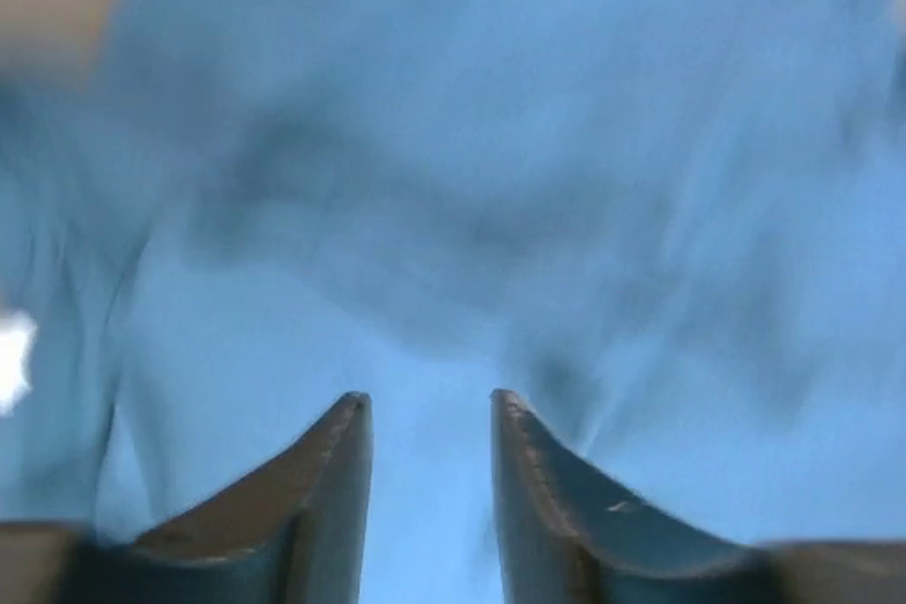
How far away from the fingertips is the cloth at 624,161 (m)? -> 0.124
